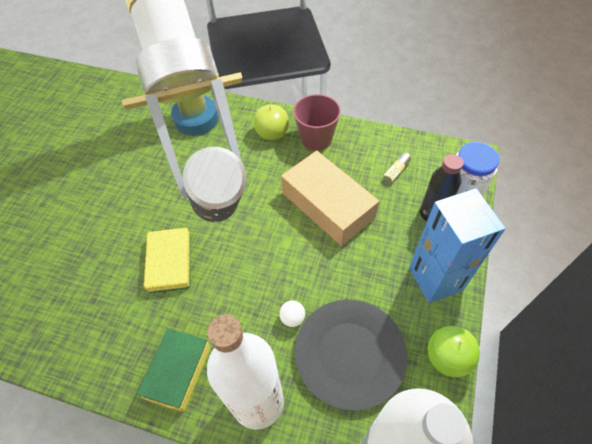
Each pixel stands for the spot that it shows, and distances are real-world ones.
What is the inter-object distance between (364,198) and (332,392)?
0.326 m

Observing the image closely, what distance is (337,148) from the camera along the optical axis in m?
0.920

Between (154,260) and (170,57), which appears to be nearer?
(170,57)

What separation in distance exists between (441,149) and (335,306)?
40.8 cm

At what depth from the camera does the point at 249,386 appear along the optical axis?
0.470 meters

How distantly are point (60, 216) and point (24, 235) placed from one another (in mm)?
70

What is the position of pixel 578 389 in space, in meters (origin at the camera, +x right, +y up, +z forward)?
(0.611, -0.361, 0.968)

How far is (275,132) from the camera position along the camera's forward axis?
0.896m

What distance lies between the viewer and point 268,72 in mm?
1701

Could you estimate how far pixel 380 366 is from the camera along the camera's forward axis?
67.5 cm

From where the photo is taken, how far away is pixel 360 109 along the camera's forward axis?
223.5 cm

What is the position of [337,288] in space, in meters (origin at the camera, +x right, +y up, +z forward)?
(0.069, -0.110, 0.751)

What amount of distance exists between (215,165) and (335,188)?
0.442 m

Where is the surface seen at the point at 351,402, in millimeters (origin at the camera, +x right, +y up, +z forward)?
(79, -258, 639)

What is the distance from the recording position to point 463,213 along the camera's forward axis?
0.596 m

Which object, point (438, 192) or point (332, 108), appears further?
point (332, 108)

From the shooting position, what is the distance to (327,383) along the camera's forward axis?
2.160 feet

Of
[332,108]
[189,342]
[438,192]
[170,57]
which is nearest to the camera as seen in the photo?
[170,57]

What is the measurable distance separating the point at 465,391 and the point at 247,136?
0.624 m

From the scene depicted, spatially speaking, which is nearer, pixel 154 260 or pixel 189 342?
pixel 189 342

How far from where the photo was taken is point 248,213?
839mm

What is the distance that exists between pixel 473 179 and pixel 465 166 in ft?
0.087

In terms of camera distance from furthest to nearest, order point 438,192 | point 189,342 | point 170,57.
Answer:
point 438,192 > point 189,342 > point 170,57
